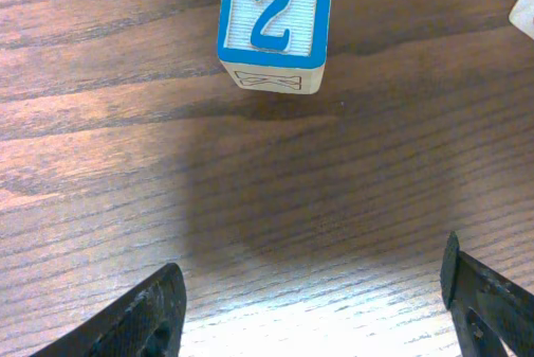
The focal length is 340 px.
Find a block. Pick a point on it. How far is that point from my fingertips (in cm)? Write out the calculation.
Where the fingertips would meet: at (306, 291), depth ≈ 9.5 cm
Block: at (274, 16), depth ≈ 9.4 cm
Ahead = object depth − fingertip depth = 9.4 − 9.5 = -0.1 cm
Right of the fingertips ≈ -0.9 cm
Down from the fingertips ≈ -7.5 cm
Total distance = √(ahead² + right² + down²) = √((-0.1)² + (-0.9)² + (-7.5)²) = 7.6 cm
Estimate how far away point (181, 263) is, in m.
0.120
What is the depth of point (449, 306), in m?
0.095
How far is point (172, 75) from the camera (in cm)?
12.2
